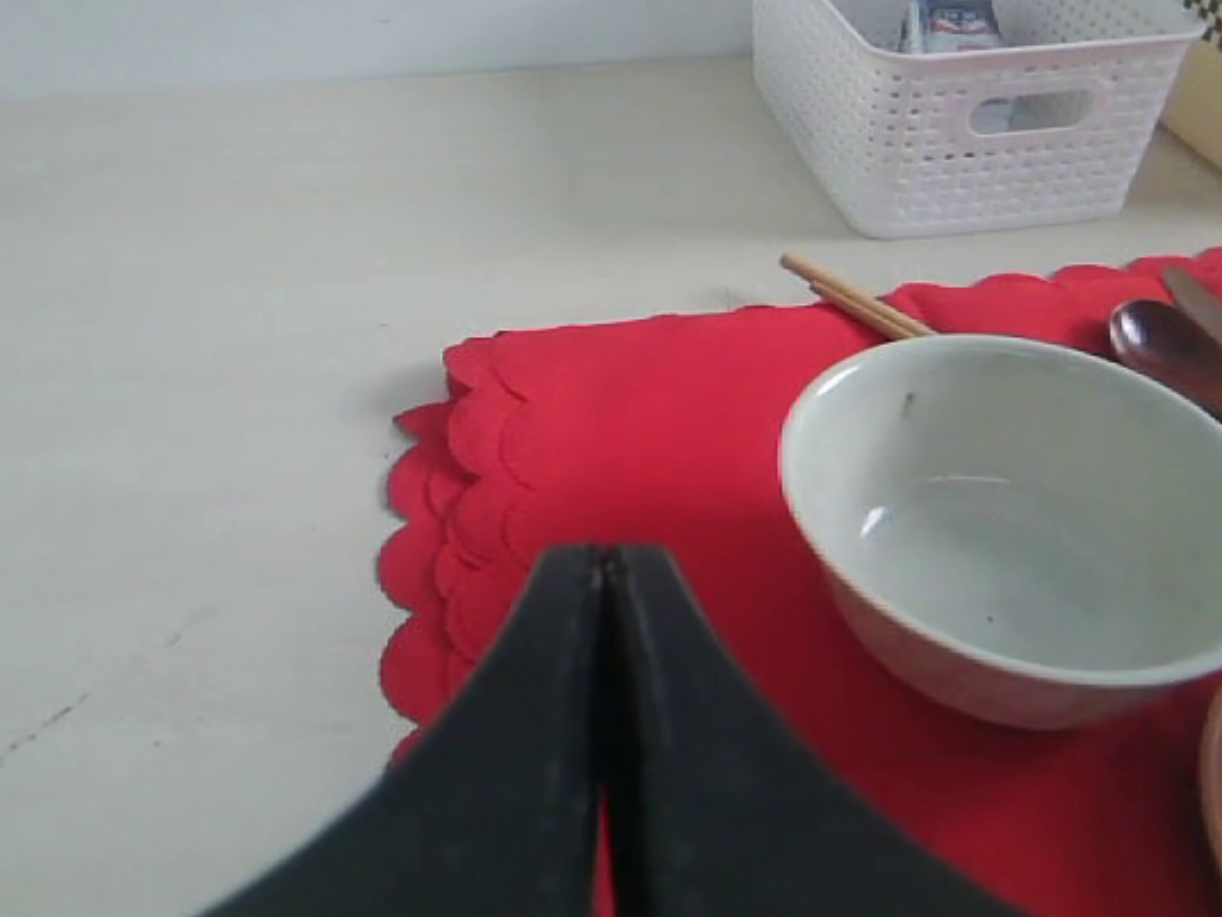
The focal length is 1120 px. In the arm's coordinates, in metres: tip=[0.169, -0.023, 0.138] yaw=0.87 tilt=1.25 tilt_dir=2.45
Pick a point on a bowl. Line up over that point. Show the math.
Bowl: pixel (1038, 518)
Where the gripper would land: below the image
Gap right in the image ≈ 0.132 m
Gap up in the image ≈ 0.162 m
Image right, in the arm's axes = (cos(yaw), sin(yaw)) = (cos(0.87), sin(0.87)) = (0.645, 0.764)
Image up, in the arm's axes = (-sin(yaw), cos(yaw)) = (-0.764, 0.645)
Move = gap right · image right + gap up · image up = 0.132 · (0.645, 0.764) + 0.162 · (-0.764, 0.645) = (-0.039, 0.205) m
Target = tip + move = (0.169, -0.023) + (-0.039, 0.205) = (0.130, 0.182) m
Length of the move = √((-0.039)² + 0.205²) = 0.209 m
Lined up before moving (within 0.02 m)? 0.209 ≥ 0.02, so no
